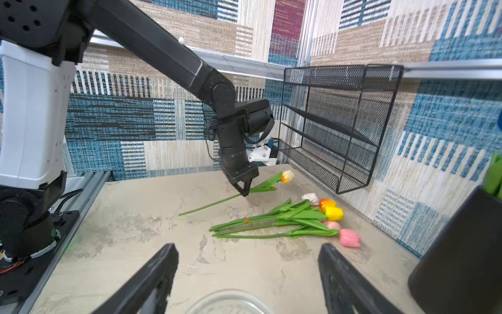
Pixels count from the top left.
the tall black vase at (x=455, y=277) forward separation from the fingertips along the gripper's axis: 9.5 centimeters
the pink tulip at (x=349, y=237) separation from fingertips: 41.0 centimeters
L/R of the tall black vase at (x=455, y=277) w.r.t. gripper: right
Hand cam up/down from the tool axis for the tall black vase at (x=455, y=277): down
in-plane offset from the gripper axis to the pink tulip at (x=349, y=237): right by 23.6 centimeters; down by 25.4 centimeters
